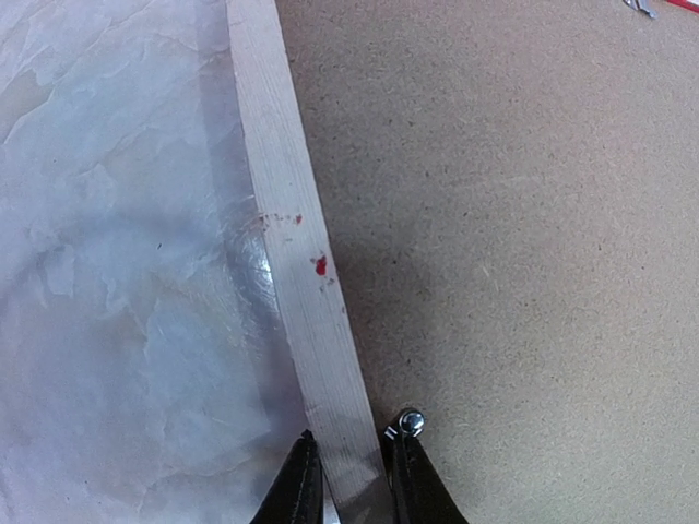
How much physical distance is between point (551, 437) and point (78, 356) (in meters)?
0.154

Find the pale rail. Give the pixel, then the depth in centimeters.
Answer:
(299,273), 9.0 centimeters

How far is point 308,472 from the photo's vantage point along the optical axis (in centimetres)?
7.6

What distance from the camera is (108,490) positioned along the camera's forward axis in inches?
3.83

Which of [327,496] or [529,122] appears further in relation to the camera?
[529,122]

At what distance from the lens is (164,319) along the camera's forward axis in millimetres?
105

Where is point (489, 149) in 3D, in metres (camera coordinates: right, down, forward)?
(0.042, -0.034, 0.109)

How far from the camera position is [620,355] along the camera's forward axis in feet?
0.347

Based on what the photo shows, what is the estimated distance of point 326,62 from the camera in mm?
108

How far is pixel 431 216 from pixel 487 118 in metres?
0.038

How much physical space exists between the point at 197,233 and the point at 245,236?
0.049ft

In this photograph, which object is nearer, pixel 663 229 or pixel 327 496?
pixel 327 496

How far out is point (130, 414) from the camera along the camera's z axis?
0.332 ft

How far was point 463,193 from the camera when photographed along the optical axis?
107 mm

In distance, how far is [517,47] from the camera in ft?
0.372

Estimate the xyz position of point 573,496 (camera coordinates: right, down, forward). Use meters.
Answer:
(0.078, 0.081, 0.101)
